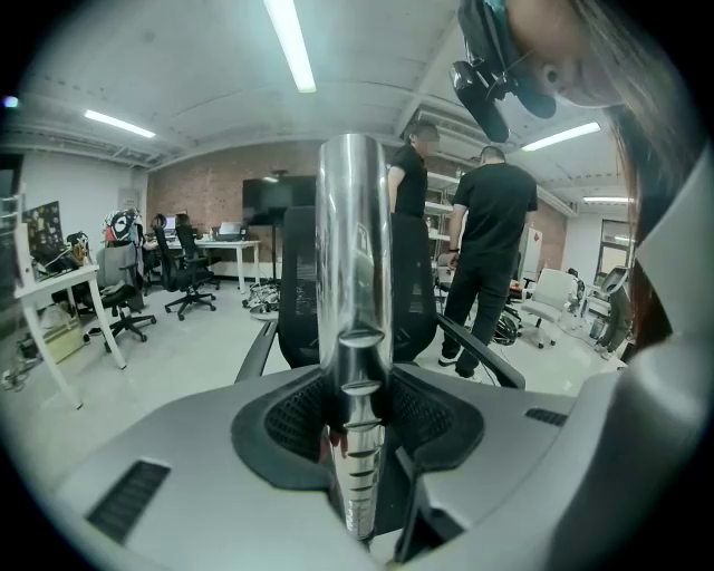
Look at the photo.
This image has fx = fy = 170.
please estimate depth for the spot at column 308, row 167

260.1 centimeters

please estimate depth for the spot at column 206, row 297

203.8 centimeters

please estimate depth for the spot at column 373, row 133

244.0 centimeters

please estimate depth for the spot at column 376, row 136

243.0 centimeters

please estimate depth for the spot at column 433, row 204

219.4 centimeters

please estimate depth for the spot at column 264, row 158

249.7 centimeters

